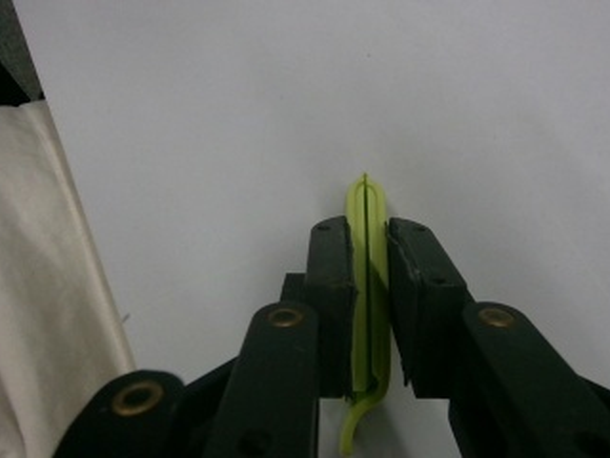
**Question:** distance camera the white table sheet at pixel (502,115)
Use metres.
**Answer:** 0.123

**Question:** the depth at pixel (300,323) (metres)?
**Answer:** 0.067

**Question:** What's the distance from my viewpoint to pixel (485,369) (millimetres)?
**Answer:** 58

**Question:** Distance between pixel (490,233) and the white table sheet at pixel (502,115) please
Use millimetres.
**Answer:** 38

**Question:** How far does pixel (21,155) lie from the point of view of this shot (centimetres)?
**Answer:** 18.6

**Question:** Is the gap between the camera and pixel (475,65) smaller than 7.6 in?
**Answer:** Yes

